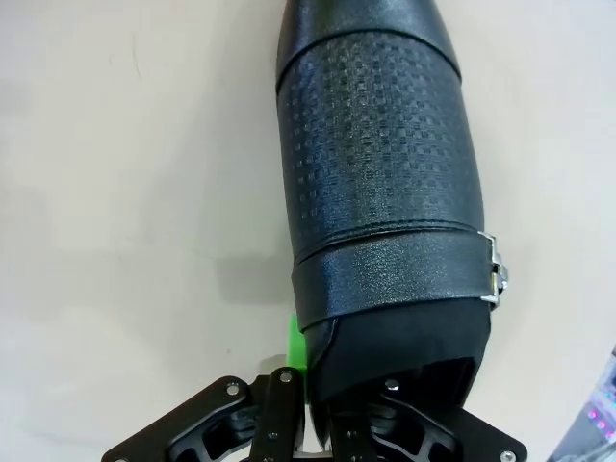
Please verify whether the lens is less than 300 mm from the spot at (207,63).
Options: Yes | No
Yes
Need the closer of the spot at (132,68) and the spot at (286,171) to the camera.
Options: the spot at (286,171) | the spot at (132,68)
the spot at (286,171)
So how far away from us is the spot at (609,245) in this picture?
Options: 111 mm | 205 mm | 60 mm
205 mm
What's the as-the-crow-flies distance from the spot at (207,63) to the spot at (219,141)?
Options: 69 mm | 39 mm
39 mm
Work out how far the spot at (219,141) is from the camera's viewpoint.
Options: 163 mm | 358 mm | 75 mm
163 mm
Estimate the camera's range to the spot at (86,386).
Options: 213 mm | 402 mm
213 mm
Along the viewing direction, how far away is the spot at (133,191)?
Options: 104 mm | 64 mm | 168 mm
168 mm
